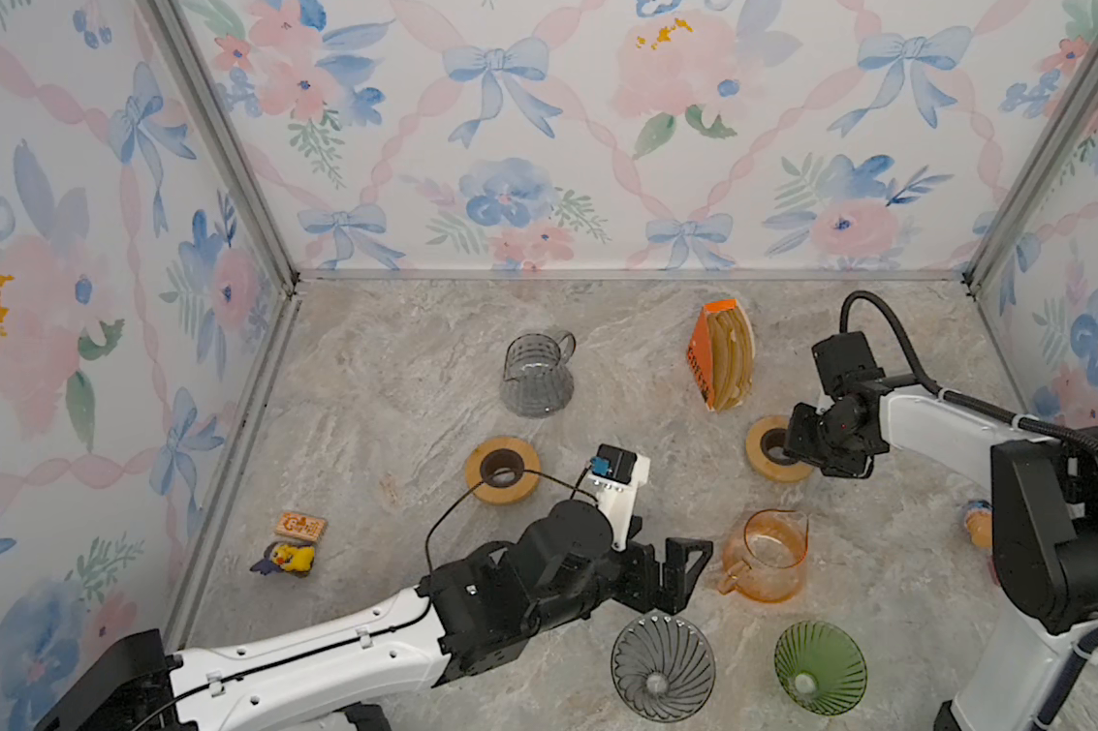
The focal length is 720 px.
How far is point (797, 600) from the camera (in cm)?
89.1
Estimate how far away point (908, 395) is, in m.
0.712
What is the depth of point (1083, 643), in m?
0.547
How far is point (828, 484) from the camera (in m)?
0.996
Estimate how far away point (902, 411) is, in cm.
71.7
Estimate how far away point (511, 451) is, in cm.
99.8
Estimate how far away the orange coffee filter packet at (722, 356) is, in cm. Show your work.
Opposite edges: (722, 298), (722, 413)
Actual size ≈ 17.0 cm
Size in pixels = 413 − 298 = 115 px
Depth = focal length × actual size / size in pixels = 720 × 17.0 / 115 = 106.4 cm
